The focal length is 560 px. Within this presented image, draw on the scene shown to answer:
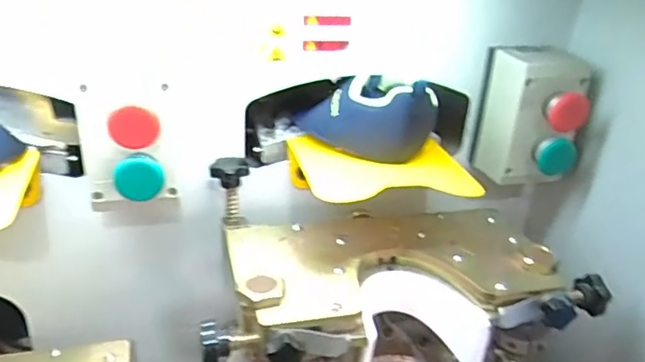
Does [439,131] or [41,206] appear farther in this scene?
[439,131]

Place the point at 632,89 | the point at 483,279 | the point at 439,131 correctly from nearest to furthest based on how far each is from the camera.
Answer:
the point at 483,279, the point at 632,89, the point at 439,131

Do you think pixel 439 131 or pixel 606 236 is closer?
pixel 606 236

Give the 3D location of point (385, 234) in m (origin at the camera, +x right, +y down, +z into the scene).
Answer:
(0.059, 0.050, 0.522)

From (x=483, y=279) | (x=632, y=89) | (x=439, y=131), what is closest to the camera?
(x=483, y=279)

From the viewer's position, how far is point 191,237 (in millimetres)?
576

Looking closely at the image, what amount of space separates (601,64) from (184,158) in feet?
1.482

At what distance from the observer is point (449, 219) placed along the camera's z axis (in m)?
0.583

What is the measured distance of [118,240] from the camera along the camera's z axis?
0.558 meters

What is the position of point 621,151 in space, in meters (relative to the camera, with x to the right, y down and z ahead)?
(0.294, -0.029, 0.551)

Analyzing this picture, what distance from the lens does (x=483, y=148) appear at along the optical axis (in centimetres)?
59.8

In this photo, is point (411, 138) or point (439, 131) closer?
point (411, 138)

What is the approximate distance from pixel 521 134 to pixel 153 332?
446 mm

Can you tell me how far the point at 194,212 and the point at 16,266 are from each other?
17.1 cm

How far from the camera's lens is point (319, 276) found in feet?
1.535

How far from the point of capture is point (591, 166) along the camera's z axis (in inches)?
23.13

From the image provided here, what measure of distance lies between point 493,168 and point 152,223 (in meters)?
0.355

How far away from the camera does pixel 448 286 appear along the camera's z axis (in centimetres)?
49.6

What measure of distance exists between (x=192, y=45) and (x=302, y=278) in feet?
0.786

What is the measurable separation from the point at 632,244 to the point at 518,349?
5.83 inches

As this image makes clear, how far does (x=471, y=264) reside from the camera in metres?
0.511

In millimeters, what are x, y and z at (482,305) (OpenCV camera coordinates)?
(135, 105, 471)

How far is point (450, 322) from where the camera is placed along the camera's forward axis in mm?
496
